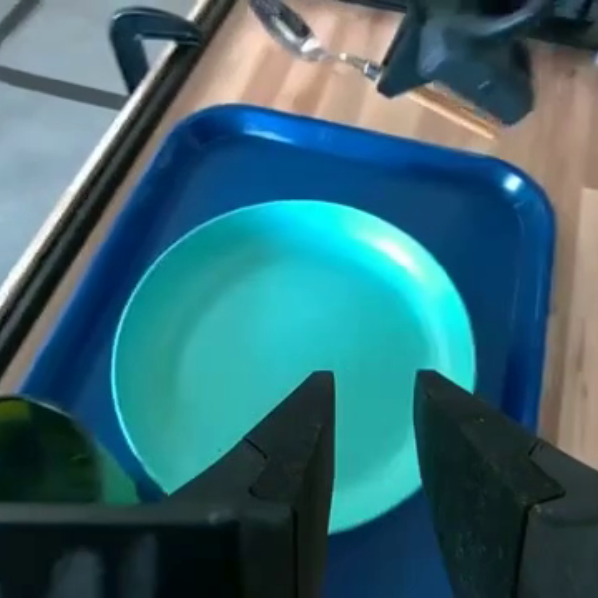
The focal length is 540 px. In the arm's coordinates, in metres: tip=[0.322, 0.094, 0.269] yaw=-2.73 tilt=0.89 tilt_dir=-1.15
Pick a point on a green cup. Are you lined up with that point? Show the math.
Green cup: at (7, 450)
Spot straight below the gripper: (352, 556)
Offset right in the picture ~ -0.167 m
Offset up in the picture ~ 0.032 m
Picture right, in the arm's axes = (cos(yaw), sin(yaw)) = (cos(-2.73), sin(-2.73)) = (-0.916, -0.400)
Picture up, in the arm's axes = (-sin(yaw), cos(yaw)) = (0.400, -0.916)
Move = offset right * picture right + offset up * picture up = -0.167 * (-0.916, -0.400) + 0.032 * (0.400, -0.916) = (0.166, 0.037) m
New position = tip + move = (0.322, 0.094) + (0.166, 0.037) = (0.488, 0.131) m
Length of the move = sqrt(0.166**2 + 0.037**2) = 0.170 m
Lined up (within 0.02 m)? 0.170 >= 0.02, so no
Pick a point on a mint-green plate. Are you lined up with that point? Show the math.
Mint-green plate: at (296, 289)
Spot straight below the gripper: (352, 556)
Offset right in the picture ~ -0.042 m
Offset up in the picture ~ 0.195 m
Picture right, in the arm's axes = (cos(yaw), sin(yaw)) = (cos(-2.73), sin(-2.73)) = (-0.916, -0.400)
Picture up, in the arm's axes = (-sin(yaw), cos(yaw)) = (0.400, -0.916)
Move = offset right * picture right + offset up * picture up = -0.042 * (-0.916, -0.400) + 0.195 * (0.400, -0.916) = (0.116, -0.162) m
New position = tip + move = (0.322, 0.094) + (0.116, -0.162) = (0.438, -0.068) m
Length of the move = sqrt(0.116**2 + (-0.162)**2) = 0.199 m
Lined up (within 0.02 m)? 0.199 >= 0.02, so no
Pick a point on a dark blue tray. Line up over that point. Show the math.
Dark blue tray: at (245, 155)
Spot straight below the gripper: (352, 556)
Offset right in the picture ~ -0.097 m
Offset up in the picture ~ 0.349 m
Picture right, in the arm's axes = (cos(yaw), sin(yaw)) = (cos(-2.73), sin(-2.73)) = (-0.916, -0.400)
Picture up, in the arm's axes = (-sin(yaw), cos(yaw)) = (0.400, -0.916)
Move = offset right * picture right + offset up * picture up = -0.097 * (-0.916, -0.400) + 0.349 * (0.400, -0.916) = (0.228, -0.281) m
New position = tip + move = (0.322, 0.094) + (0.228, -0.281) = (0.550, -0.187) m
Length of the move = sqrt(0.228**2 + (-0.281)**2) = 0.362 m
Lined up to begin with (within 0.02 m)? 0.362 >= 0.02, so no
